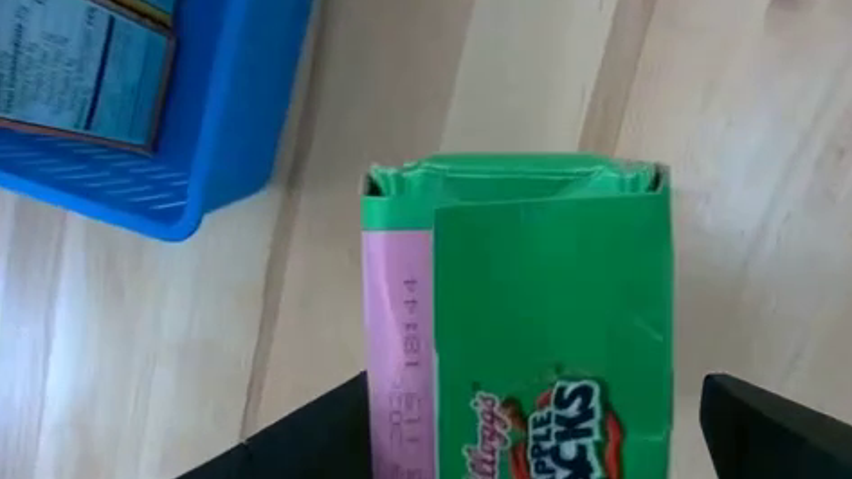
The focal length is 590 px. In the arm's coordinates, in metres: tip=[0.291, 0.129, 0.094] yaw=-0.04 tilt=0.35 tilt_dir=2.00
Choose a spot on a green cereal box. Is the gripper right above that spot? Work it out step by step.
Green cereal box: at (517, 413)
Going straight down, the gripper lands at: (549, 395)
Offset right in the image ≈ 0.000 m
Offset up in the image ≈ 0.005 m (measured parallel to the ground, though from here the point appears below the landing spot)
Image right, in the arm's axes = (cos(yaw), sin(yaw)) = (cos(-0.04), sin(-0.04)) = (0.999, -0.040)
Image up, in the arm's axes = (-sin(yaw), cos(yaw)) = (0.040, 0.999)
Move = offset right × image right + offset up × image up = 0.000 × (0.999, -0.040) + 0.005 × (0.040, 0.999) = (0.000, 0.005) m
Goal = tip + move = (0.291, 0.129) + (0.000, 0.005) = (0.291, 0.134) m
Length of the move = √(0.000² + 0.005²) = 0.005 m
Lined up (within 0.02 m)? 0.005 < 0.02, so yes
